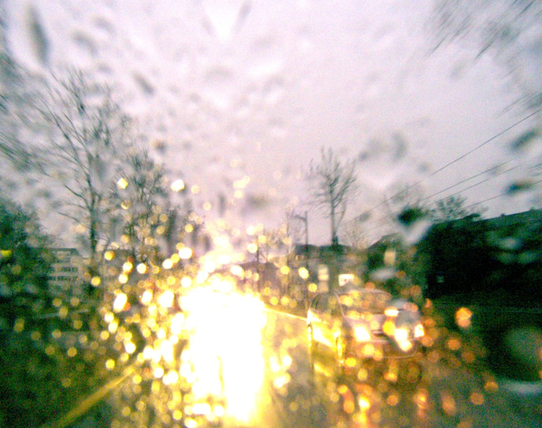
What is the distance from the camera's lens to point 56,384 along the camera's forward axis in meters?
5.62

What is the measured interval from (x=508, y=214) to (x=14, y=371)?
88.7 meters

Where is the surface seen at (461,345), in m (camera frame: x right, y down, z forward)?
(4.70, 3.31, 9.48)

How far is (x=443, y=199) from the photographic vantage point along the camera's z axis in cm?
5076

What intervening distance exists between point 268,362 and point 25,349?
307 inches

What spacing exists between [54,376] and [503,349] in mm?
10182

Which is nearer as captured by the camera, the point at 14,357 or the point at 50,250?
the point at 14,357

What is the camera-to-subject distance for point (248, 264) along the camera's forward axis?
59.8 metres

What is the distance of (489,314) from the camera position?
862 inches

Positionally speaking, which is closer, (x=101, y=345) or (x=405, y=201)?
(x=101, y=345)

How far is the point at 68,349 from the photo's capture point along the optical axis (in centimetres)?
1023

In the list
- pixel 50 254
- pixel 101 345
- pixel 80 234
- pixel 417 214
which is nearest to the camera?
pixel 101 345

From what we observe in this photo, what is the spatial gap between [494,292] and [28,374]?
136 ft

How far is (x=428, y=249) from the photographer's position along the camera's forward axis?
52.1 m

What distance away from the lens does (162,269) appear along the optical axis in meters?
38.7

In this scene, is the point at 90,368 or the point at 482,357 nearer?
the point at 90,368

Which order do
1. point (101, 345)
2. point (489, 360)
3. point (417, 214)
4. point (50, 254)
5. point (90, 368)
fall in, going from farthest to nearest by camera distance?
point (50, 254)
point (417, 214)
point (101, 345)
point (489, 360)
point (90, 368)

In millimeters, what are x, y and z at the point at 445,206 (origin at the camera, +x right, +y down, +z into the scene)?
(21122, -404, 50429)

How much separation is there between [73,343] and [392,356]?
10.1 meters

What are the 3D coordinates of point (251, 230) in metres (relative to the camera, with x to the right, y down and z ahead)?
(-2.36, 1.83, 40.32)

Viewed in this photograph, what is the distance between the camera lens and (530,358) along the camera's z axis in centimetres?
797

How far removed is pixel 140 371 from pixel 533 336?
466 inches

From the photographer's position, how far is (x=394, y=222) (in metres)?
31.9
